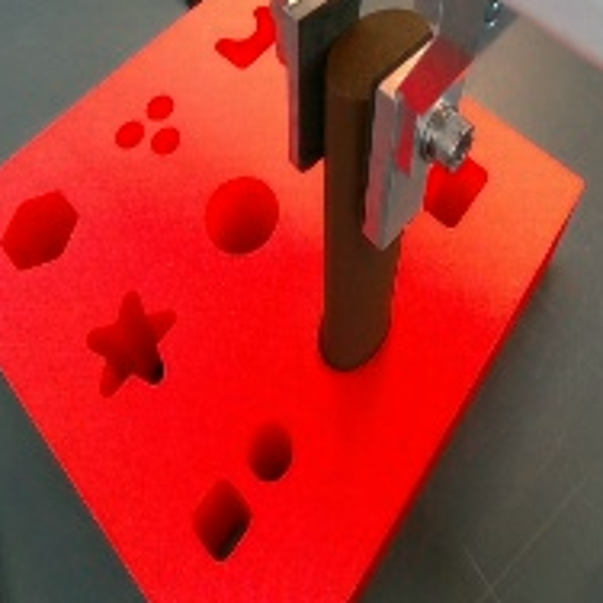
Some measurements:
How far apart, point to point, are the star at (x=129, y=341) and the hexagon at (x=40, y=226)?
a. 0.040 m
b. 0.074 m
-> b
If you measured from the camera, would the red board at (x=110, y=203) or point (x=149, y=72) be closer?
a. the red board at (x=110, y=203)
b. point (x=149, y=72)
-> a
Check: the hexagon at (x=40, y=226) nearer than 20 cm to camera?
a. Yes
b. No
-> b
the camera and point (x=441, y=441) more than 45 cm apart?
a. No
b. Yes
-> a
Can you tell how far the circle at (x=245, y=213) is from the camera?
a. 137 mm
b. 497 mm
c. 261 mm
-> c
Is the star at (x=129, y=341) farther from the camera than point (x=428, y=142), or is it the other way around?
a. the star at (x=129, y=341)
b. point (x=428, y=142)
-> a
